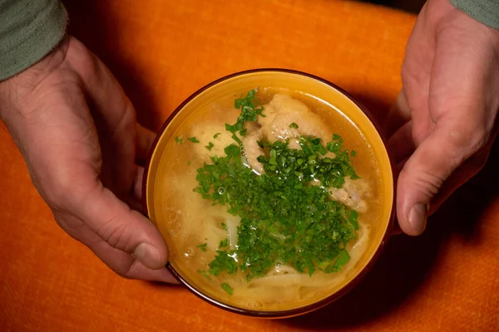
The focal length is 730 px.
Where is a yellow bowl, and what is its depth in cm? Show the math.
Position in the image: (308, 89)
Edges: (168, 119), (390, 223)
Apparent span = √((390 - 168)² + (223 - 119)²) = 245 px
Real span ≈ 14.8 cm
Depth = focal length × real span / apparent span = 730 × 14.8 / 245 = 44.1 cm
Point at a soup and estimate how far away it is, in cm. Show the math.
Position in the image: (267, 198)
Edges: (157, 225), (378, 170)
Apparent span = √((378 - 157)² + (225 - 170)²) = 228 px
Real span ≈ 13.4 cm
Depth = focal length × real span / apparent span = 730 × 13.4 / 228 = 42.9 cm
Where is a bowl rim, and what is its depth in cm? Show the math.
Position in the image: (318, 302)
Edges: (236, 73), (313, 310)
Apparent span = √((313 - 236)² + (310 - 73)²) = 249 px
Real span ≈ 13.6 cm
Depth = focal length × real span / apparent span = 730 × 13.6 / 249 = 39.9 cm
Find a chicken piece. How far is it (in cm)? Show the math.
Position in the image: (282, 129)
Edges: (243, 144), (316, 114)
Apparent span = √((316 - 243)² + (144 - 114)²) = 79 px
Real span ≈ 4.8 cm
Depth = focal length × real span / apparent span = 730 × 4.8 / 79 = 44.4 cm
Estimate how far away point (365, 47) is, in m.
0.564
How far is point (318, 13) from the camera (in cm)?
57.5
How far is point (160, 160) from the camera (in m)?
0.440
